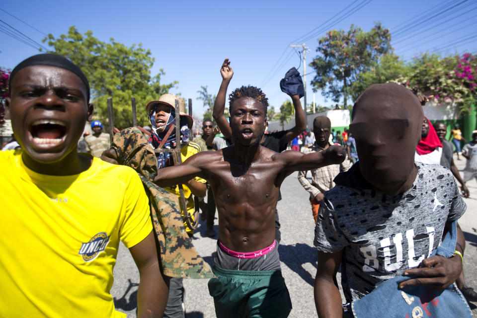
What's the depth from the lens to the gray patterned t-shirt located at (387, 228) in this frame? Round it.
0.87 m
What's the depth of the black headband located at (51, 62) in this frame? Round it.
0.76 m
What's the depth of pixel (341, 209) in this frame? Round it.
0.88 m
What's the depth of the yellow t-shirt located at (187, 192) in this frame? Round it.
1.67 m
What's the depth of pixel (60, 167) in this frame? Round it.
0.79 m
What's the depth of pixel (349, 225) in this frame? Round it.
0.87 m
